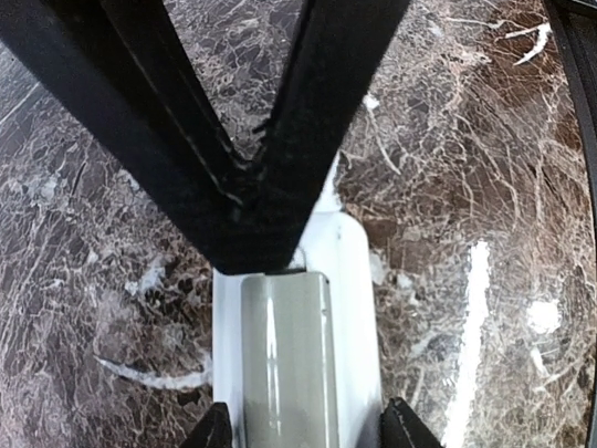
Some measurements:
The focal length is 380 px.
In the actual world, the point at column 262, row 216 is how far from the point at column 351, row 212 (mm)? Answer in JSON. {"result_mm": 71}
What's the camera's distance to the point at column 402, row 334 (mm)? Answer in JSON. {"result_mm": 117}
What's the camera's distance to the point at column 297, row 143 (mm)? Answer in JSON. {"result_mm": 61}
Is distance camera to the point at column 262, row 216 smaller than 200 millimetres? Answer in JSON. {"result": true}
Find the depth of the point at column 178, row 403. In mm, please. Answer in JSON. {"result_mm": 115}
